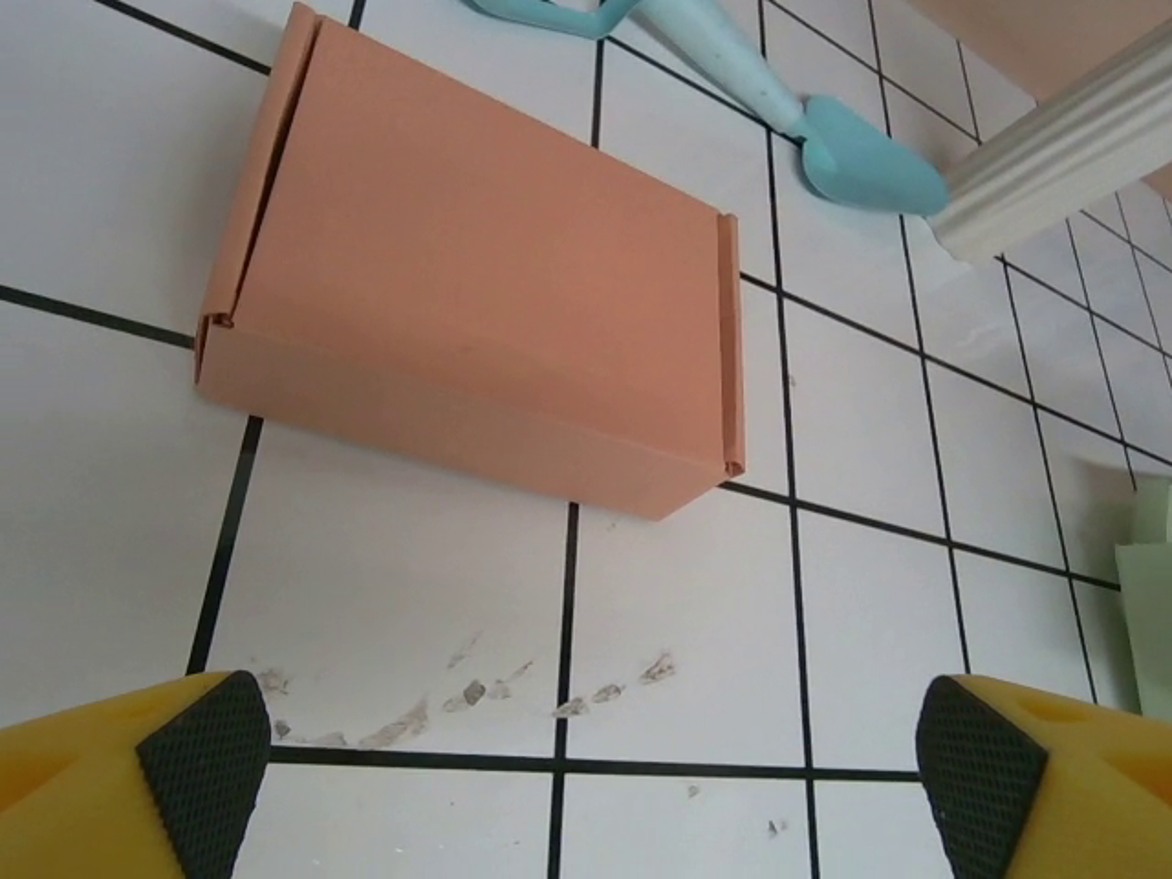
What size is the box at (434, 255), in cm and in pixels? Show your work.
Real span ~ 15.2 cm
Endpoints: (236, 197), (738, 345)
Span in the image = sqrt((738 - 236)**2 + (345 - 197)**2) = 523 px
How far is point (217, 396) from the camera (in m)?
0.19
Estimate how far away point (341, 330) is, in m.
0.17
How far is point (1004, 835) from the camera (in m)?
0.08
